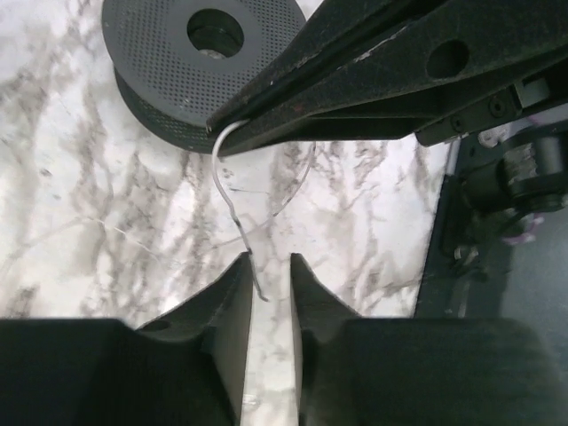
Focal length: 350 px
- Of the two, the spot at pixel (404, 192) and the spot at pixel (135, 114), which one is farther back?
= spot at pixel (404, 192)
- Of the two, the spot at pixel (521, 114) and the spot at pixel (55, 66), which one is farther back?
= spot at pixel (55, 66)
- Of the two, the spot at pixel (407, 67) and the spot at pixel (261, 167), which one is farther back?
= spot at pixel (261, 167)
